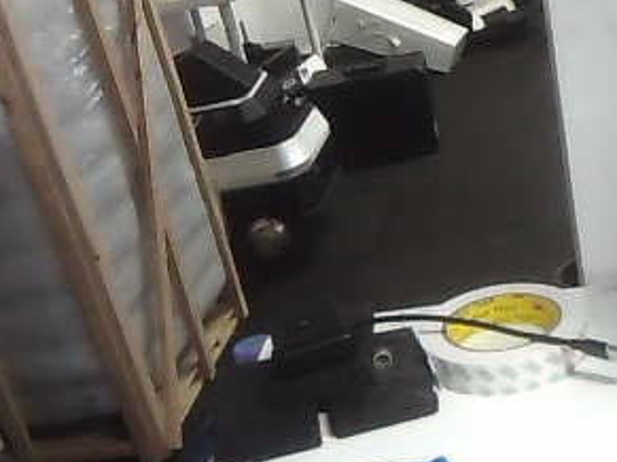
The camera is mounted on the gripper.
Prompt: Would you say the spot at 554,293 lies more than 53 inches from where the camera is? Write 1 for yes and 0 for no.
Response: 0

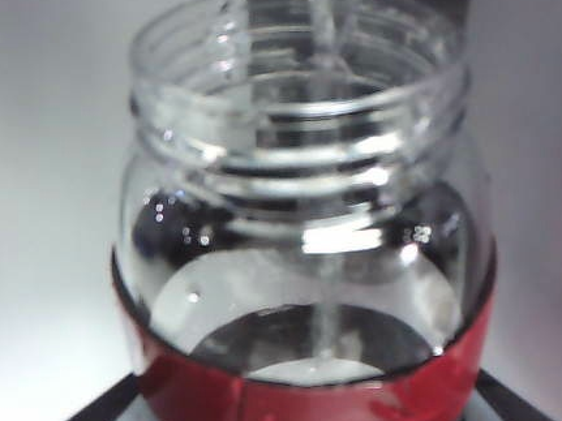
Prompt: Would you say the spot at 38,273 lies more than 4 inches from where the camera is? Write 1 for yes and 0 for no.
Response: 1

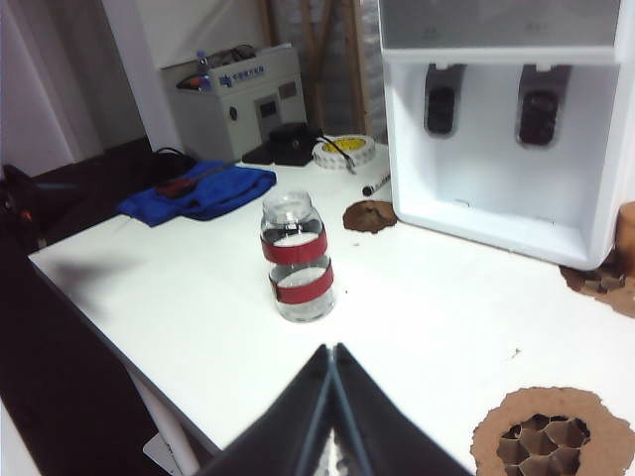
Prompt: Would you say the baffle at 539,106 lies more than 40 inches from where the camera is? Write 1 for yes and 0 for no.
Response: 0

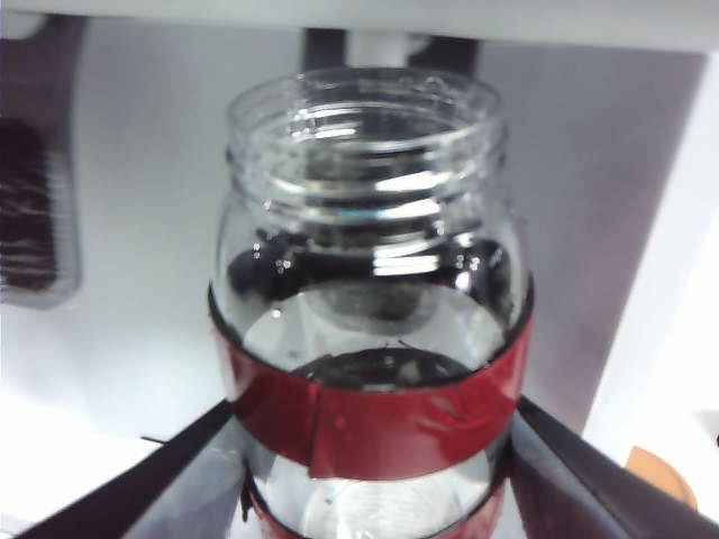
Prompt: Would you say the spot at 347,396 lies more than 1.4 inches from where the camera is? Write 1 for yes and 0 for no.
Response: 1

